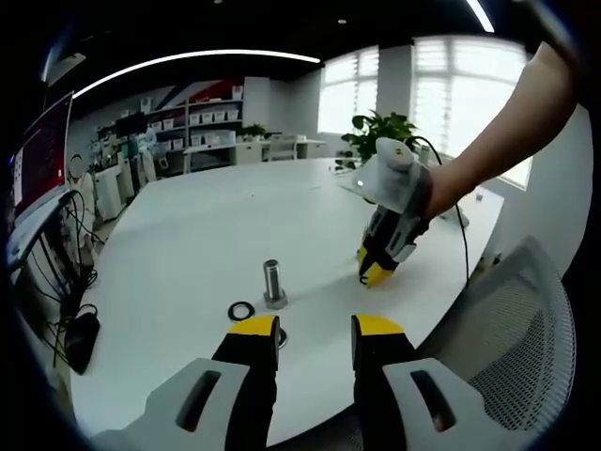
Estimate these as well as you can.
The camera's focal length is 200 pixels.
Q1. The spot at pixel (290, 232) or the stud @ (273, 283), farther from camera?
A1. spot at pixel (290, 232)

Q2. The spot at pixel (203, 318) or the white worktop @ (188, 254), farther from camera?
A2. white worktop @ (188, 254)

Q3. The spot at pixel (394, 120) or the spot at pixel (299, 156), farther from camera?
A3. spot at pixel (299, 156)

